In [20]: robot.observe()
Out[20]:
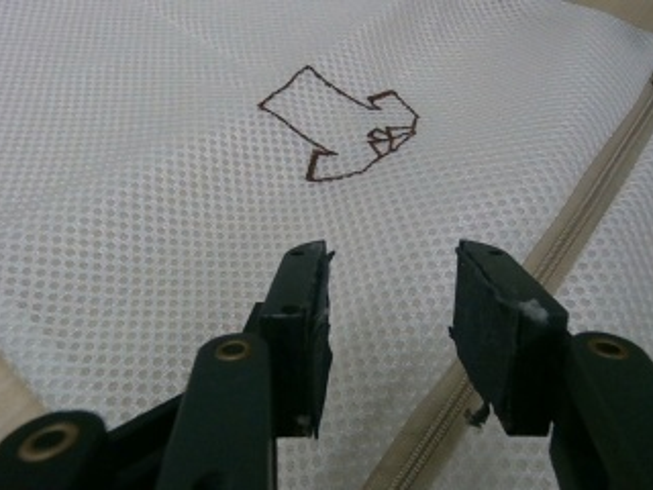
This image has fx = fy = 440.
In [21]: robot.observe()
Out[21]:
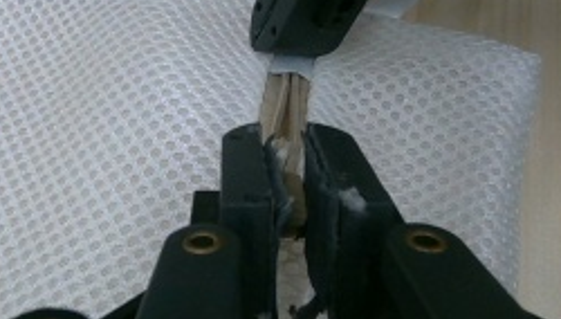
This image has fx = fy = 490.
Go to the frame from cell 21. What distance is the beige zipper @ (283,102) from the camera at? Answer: 136 mm
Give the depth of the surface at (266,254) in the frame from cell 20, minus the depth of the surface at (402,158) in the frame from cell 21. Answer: 28 mm
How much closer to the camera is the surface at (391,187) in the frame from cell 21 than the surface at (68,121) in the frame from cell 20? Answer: 72 mm
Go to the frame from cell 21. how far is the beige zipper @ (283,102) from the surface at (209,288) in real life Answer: 83 mm
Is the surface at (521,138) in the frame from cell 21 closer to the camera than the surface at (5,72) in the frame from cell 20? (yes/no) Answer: Yes
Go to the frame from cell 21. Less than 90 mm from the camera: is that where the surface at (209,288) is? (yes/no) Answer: Yes
